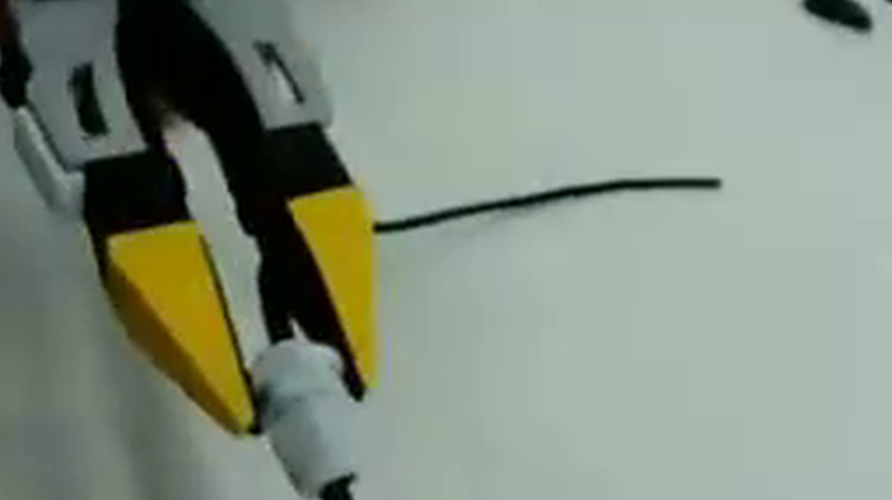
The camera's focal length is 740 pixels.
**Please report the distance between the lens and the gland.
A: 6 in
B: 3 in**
A

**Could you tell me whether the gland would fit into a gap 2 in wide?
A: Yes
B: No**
A

